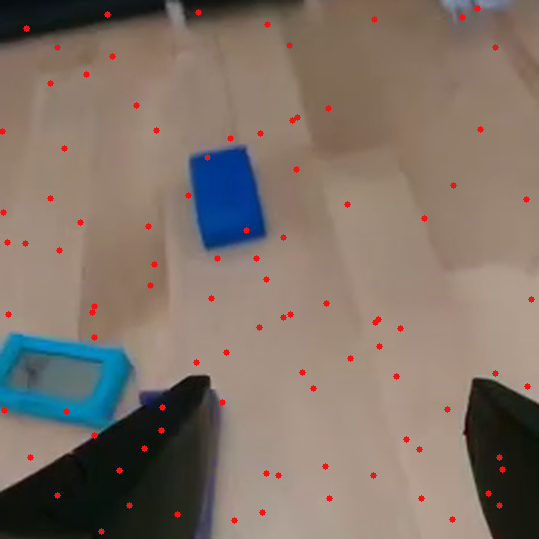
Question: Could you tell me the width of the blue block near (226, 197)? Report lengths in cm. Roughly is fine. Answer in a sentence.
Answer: The width of the blue block near (226, 197) is 4cm.

